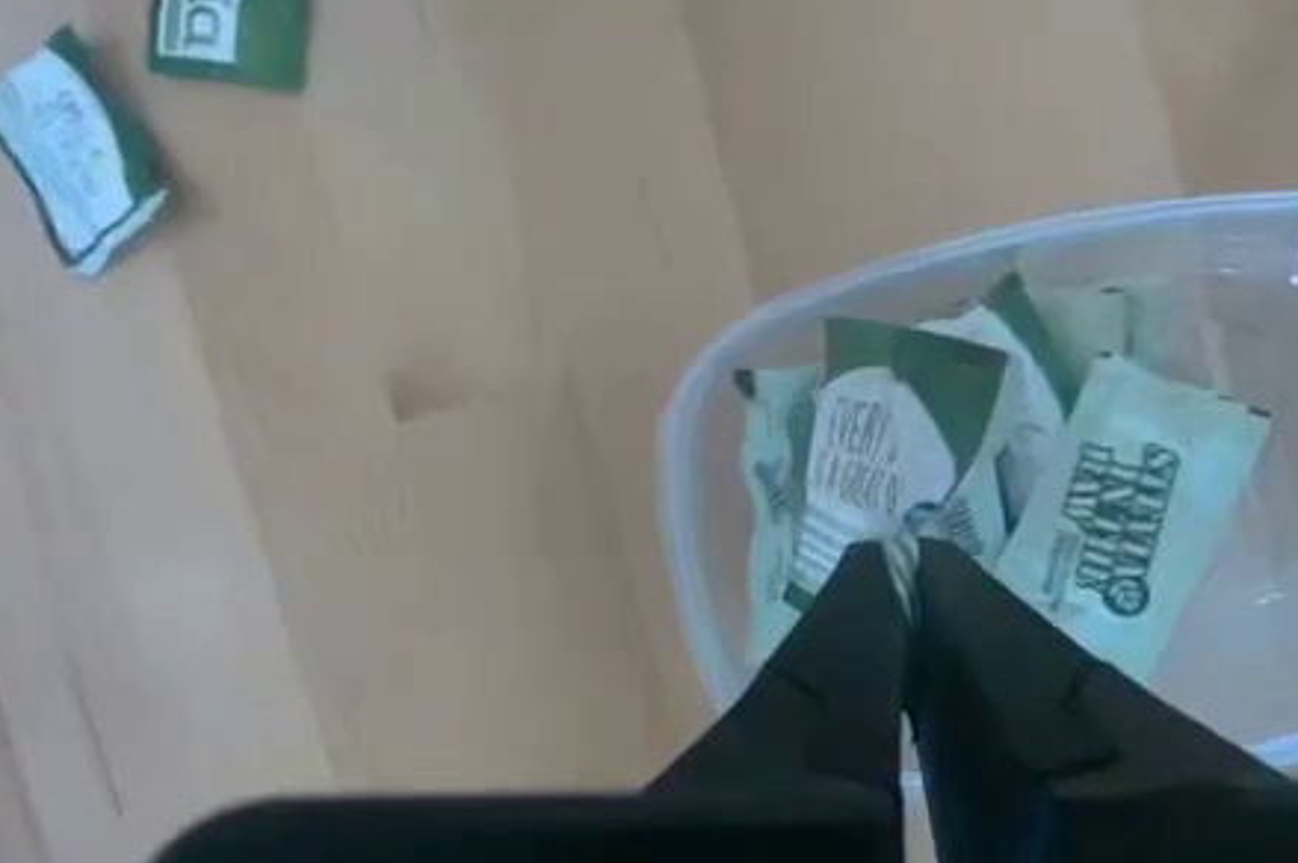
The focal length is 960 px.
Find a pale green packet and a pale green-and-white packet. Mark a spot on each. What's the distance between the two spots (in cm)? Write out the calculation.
Pale green packet: at (1104, 560), depth ≈ 18.3 cm
Pale green-and-white packet: at (776, 391), depth ≈ 18.6 cm
Difference in the image plane ≈ 7.0 cm
Depth difference = 18.6 - 18.3 = 0.3 cm
Straight-line distance = √(difference in the image plane² + depth difference²) = √(7.0² + 0.3²) = 7.0 cm
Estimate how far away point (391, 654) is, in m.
0.245
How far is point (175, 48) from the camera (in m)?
0.230
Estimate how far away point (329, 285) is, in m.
0.235
